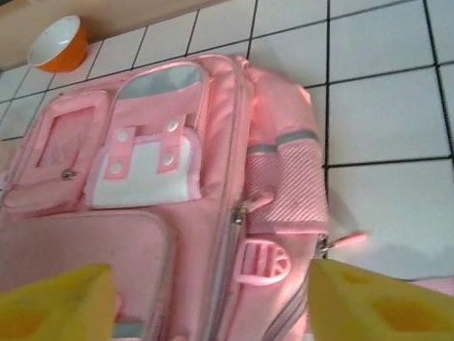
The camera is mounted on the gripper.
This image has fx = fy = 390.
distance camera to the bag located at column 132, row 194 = 33.5 cm
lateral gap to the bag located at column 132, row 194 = 6.1 cm to the left
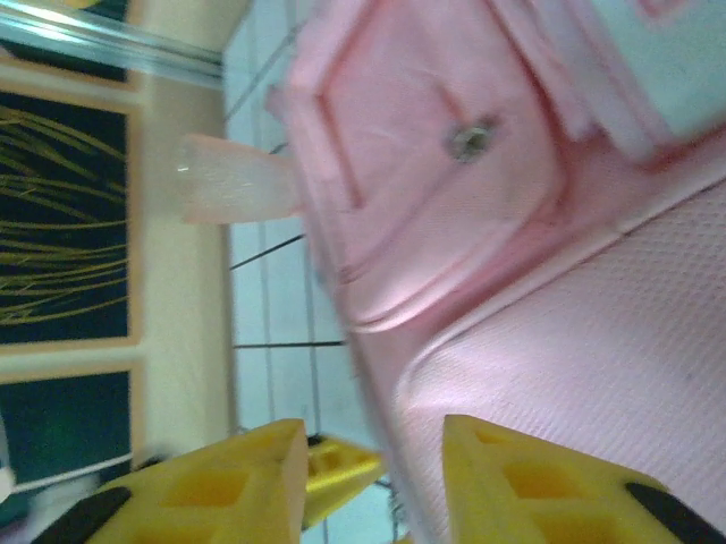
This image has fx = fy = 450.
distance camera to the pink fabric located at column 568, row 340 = 11.5 cm
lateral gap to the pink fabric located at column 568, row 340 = 5.1 cm to the right
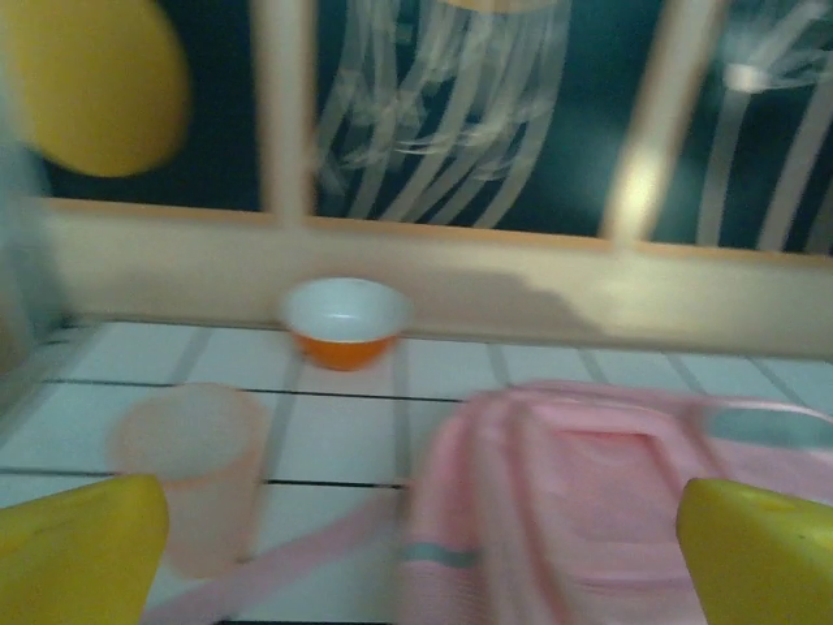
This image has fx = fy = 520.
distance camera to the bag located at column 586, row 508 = 27.8 cm
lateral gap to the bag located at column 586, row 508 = 9.1 cm to the right
